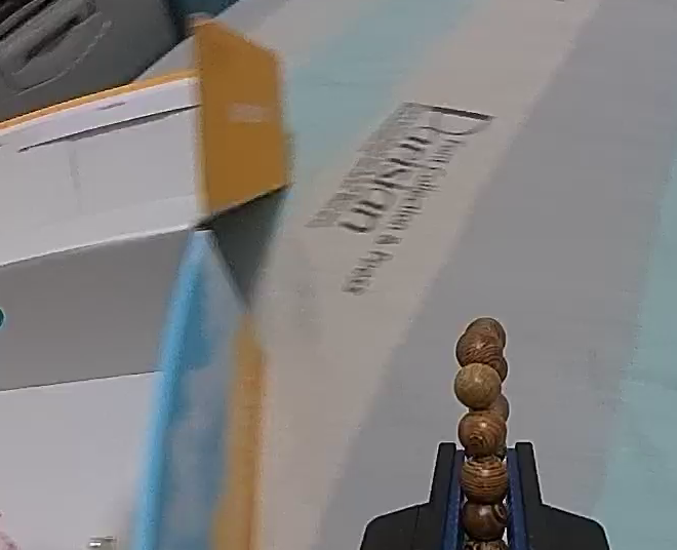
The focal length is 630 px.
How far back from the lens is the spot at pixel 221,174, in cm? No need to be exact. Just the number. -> 39
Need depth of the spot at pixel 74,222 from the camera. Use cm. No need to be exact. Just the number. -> 61
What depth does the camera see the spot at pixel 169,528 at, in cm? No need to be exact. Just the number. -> 25
